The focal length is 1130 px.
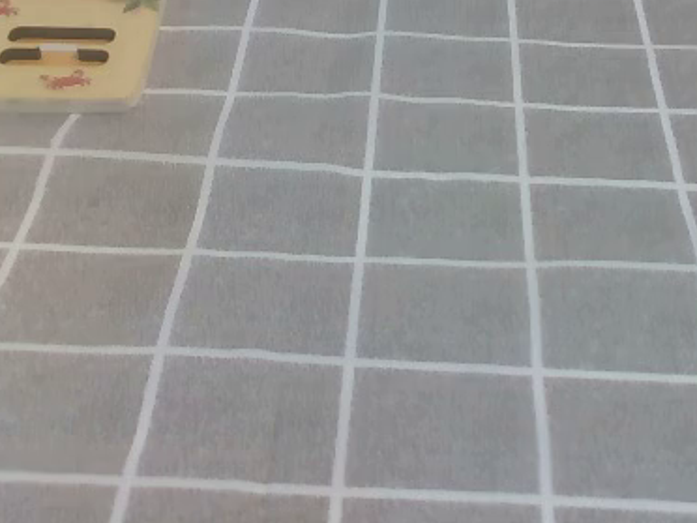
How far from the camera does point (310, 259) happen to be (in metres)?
0.325

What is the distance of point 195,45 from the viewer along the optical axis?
410 mm

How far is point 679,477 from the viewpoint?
0.264 metres

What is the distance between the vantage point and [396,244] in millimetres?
328

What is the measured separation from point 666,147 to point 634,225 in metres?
0.041

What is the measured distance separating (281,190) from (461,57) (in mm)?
95

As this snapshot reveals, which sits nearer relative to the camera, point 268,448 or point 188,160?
point 268,448

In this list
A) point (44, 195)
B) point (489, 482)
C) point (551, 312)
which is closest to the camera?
point (489, 482)

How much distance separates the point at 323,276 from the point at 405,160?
59 mm

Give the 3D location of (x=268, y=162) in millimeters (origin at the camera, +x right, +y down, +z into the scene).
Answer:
(-25, -32, 360)

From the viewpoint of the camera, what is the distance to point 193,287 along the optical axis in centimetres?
31.9

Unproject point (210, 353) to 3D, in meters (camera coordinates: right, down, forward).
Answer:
(-0.036, 0.024, 0.300)

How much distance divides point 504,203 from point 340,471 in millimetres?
109

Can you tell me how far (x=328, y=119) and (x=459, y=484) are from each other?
0.152m

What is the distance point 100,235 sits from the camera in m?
0.337

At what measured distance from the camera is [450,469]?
269 mm

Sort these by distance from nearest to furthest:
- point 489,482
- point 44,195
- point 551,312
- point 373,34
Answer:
point 489,482, point 551,312, point 44,195, point 373,34

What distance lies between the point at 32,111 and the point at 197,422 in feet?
0.494

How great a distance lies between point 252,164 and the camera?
35.9 centimetres

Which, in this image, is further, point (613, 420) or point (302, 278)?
point (302, 278)

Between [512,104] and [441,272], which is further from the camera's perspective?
[512,104]

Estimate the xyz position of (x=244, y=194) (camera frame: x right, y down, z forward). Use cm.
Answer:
(-3.2, -2.1, 34.8)

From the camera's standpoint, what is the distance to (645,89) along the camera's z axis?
382mm
